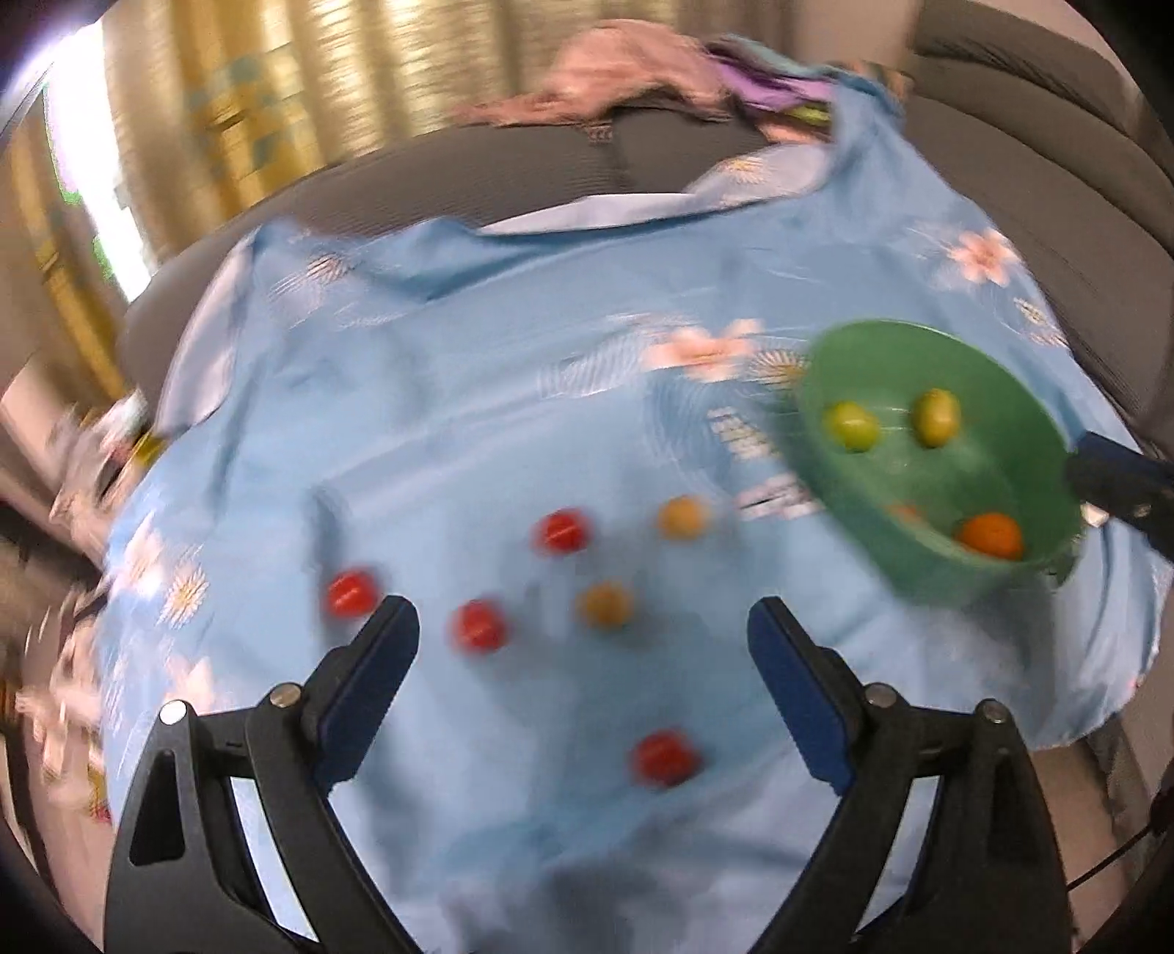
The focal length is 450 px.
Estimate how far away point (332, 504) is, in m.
0.287
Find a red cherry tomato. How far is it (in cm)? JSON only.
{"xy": [352, 594], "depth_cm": 23.2}
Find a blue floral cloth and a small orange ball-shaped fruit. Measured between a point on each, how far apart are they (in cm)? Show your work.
Blue floral cloth: pixel (425, 389), depth ≈ 35.0 cm
Small orange ball-shaped fruit: pixel (605, 604), depth ≈ 21.9 cm
Difference across the image ≈ 19.8 cm
Depth difference = 35.0 - 21.9 = 13.1 cm
Total distance = √(difference across the image² + depth difference²) = √(19.8² + 13.1²) = 23.7 cm
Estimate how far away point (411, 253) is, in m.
0.438
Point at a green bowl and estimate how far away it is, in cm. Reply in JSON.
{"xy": [845, 365], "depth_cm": 26.8}
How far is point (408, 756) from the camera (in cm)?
19.0
